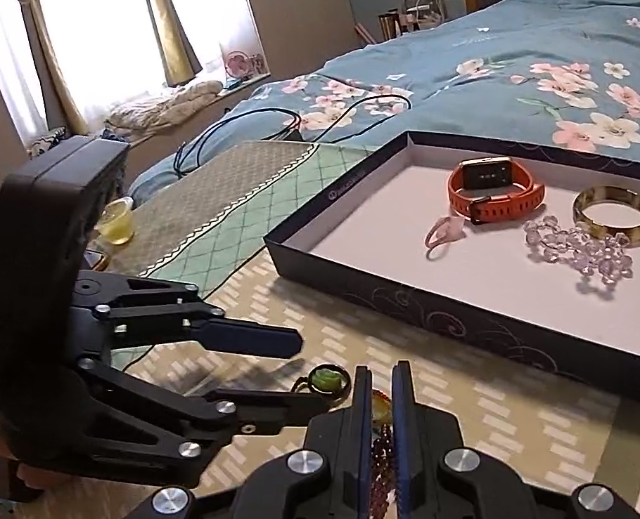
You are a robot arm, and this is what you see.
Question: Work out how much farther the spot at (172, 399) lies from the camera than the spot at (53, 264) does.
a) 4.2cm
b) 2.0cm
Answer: a

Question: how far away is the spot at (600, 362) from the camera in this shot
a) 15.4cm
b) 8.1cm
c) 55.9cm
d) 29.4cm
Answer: a

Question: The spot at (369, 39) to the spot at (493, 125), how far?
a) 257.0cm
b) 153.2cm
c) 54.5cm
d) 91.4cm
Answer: a

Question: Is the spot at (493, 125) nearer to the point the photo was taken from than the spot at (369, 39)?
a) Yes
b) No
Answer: a

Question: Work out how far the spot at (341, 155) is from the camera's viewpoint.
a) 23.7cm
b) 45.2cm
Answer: b

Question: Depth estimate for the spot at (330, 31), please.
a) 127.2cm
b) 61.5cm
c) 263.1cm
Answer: c

